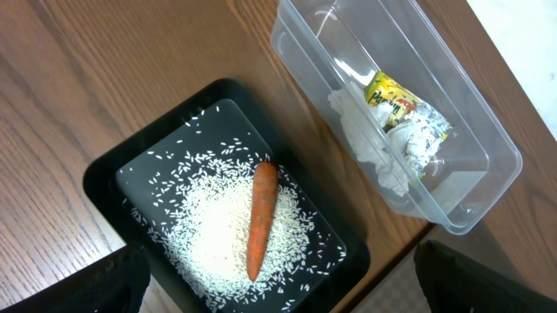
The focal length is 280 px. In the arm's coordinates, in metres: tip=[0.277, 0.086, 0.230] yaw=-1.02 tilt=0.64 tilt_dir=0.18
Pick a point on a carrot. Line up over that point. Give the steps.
Carrot: pixel (265, 176)
Going straight down, the gripper lands at: (223, 212)
Gap right in the image ~ 0.042 m
Gap up in the image ~ 0.040 m
Image right, in the arm's axes = (cos(yaw), sin(yaw)) = (cos(-1.02), sin(-1.02)) = (0.523, -0.852)
Image up, in the arm's axes = (-sin(yaw), cos(yaw)) = (0.852, 0.523)
Move = gap right * image right + gap up * image up = 0.042 * (0.523, -0.852) + 0.040 * (0.852, 0.523) = (0.056, -0.015) m
New position = tip + move = (0.277, 0.086) + (0.056, -0.015) = (0.333, 0.071) m
Distance to move = sqrt(0.056**2 + (-0.015)**2) = 0.058 m
Lined up before the move (within 0.02 m)? 0.058 >= 0.02, so no
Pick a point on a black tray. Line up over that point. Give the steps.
Black tray: pixel (115, 183)
Going straight down, the gripper lands at: (223, 212)
Gap right in the image ~ -0.115 m
Gap up in the image ~ 0.029 m
Image right, in the arm's axes = (cos(yaw), sin(yaw)) = (cos(-1.02), sin(-1.02)) = (0.523, -0.852)
Image up, in the arm's axes = (-sin(yaw), cos(yaw)) = (0.852, 0.523)
Move = gap right * image right + gap up * image up = -0.115 * (0.523, -0.852) + 0.029 * (0.852, 0.523) = (-0.035, 0.113) m
New position = tip + move = (0.277, 0.086) + (-0.035, 0.113) = (0.242, 0.199) m
Distance to move = sqrt((-0.035)**2 + 0.113**2) = 0.118 m
Lined up before the move (within 0.02 m)? 0.118 >= 0.02, so no
